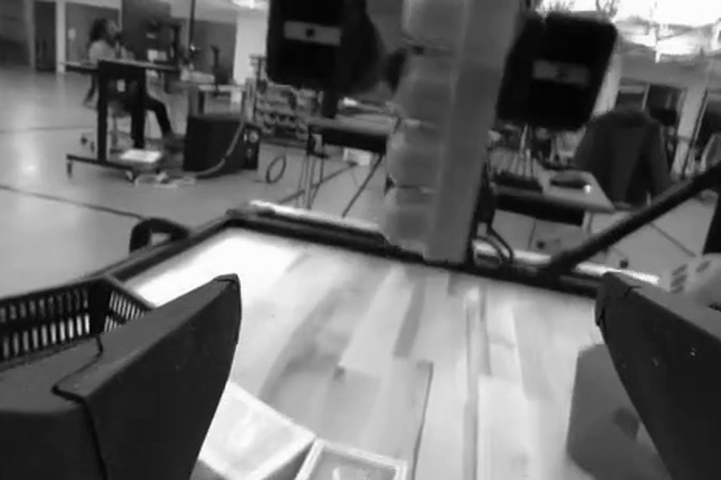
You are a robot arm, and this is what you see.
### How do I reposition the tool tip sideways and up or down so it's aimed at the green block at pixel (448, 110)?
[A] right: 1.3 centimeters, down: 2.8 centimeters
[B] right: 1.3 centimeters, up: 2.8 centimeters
B

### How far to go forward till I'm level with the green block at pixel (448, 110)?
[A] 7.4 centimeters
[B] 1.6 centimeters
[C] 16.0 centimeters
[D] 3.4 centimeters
A

